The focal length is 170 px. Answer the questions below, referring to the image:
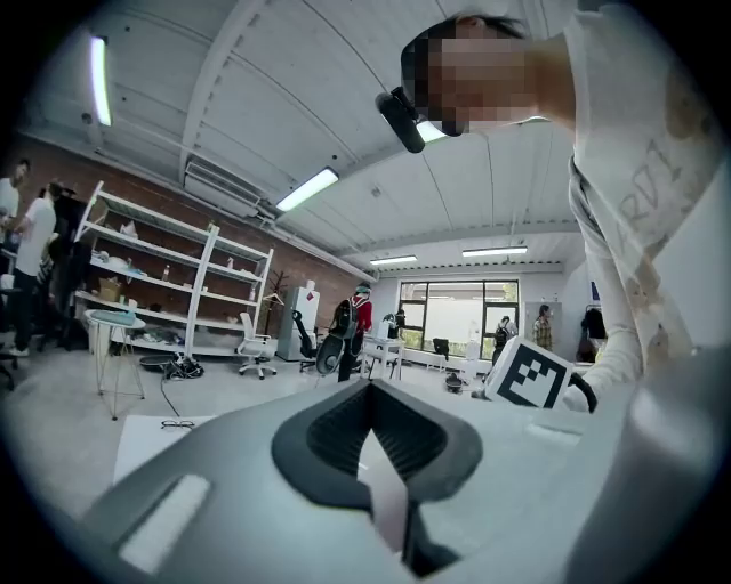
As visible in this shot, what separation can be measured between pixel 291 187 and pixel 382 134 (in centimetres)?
167.4

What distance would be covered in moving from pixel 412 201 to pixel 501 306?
369.9 centimetres

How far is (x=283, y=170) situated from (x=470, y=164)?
8.119 ft

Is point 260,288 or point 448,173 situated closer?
point 448,173

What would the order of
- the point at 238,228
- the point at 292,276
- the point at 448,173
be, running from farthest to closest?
the point at 292,276 > the point at 238,228 > the point at 448,173

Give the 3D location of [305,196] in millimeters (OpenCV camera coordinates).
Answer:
(-830, -1299, 2075)

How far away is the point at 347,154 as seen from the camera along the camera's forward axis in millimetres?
1757

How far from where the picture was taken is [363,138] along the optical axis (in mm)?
1521

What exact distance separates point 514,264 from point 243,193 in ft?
20.103

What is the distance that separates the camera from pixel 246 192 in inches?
87.54

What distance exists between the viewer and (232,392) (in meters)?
1.414

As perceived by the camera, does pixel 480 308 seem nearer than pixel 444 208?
No

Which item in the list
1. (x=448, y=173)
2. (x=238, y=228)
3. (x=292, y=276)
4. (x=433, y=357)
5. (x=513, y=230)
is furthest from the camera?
(x=433, y=357)

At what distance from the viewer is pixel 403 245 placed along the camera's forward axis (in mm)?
3621

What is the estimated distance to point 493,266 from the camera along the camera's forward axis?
157.39 inches

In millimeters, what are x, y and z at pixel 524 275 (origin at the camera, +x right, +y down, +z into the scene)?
(4093, -447, 3534)

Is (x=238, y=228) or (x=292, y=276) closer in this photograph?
(x=238, y=228)

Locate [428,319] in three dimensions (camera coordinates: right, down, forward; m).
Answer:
(1.854, 0.823, 4.956)

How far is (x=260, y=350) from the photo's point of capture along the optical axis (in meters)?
2.082

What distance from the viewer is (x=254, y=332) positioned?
247.0 centimetres

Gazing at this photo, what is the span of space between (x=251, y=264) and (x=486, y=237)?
4453mm

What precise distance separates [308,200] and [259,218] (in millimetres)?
1043

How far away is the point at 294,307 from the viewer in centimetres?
326.0
